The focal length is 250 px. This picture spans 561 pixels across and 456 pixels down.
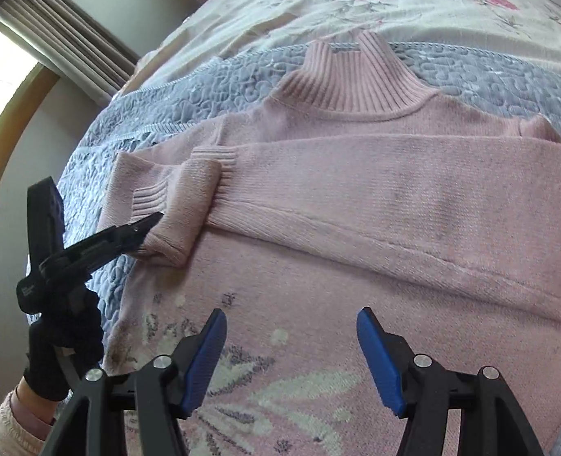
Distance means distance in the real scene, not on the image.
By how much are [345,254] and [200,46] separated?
2.074 feet

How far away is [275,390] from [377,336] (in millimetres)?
104

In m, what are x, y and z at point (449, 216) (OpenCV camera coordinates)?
(0.122, -0.010, 0.151)

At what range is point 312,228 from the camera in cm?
19.3

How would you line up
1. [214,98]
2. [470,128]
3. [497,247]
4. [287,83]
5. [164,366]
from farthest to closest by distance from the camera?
1. [214,98]
2. [287,83]
3. [470,128]
4. [497,247]
5. [164,366]

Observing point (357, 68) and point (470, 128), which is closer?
point (470, 128)

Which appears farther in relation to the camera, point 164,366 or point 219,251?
point 219,251

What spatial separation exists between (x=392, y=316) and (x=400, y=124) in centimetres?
17.2

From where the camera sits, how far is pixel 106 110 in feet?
1.718

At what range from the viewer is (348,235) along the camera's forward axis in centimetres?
17.8

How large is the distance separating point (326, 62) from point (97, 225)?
387mm

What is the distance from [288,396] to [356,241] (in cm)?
12.2

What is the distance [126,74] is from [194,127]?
1148 mm

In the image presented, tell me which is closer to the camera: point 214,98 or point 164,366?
point 164,366

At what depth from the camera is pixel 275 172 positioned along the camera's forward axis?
0.778ft

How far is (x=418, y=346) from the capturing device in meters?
0.127

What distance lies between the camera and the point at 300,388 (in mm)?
145

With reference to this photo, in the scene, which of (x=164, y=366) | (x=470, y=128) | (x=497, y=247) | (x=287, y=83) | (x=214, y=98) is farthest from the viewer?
(x=214, y=98)

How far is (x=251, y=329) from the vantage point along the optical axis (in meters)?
0.178

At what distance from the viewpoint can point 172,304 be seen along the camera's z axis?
21.4cm

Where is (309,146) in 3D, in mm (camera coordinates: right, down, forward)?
(28, -79, 232)

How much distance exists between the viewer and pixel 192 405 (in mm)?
61

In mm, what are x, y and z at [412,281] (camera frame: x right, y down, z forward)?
(87, 34, 145)
